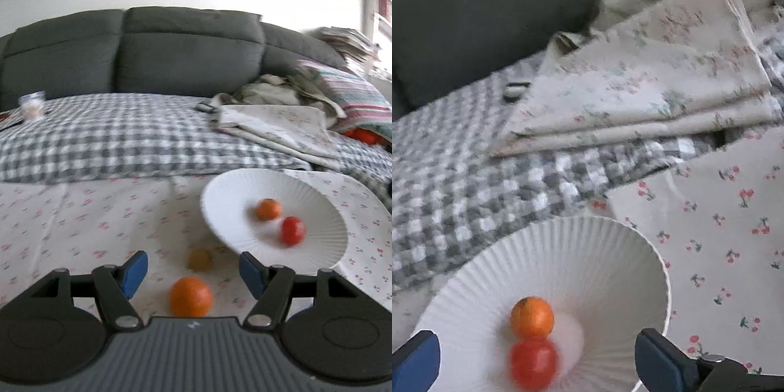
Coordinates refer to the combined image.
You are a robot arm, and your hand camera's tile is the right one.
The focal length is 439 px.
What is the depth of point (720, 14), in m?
0.422
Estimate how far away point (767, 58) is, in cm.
37.8
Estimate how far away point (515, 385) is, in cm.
30.7
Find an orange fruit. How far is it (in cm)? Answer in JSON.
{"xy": [532, 317], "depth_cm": 32.0}
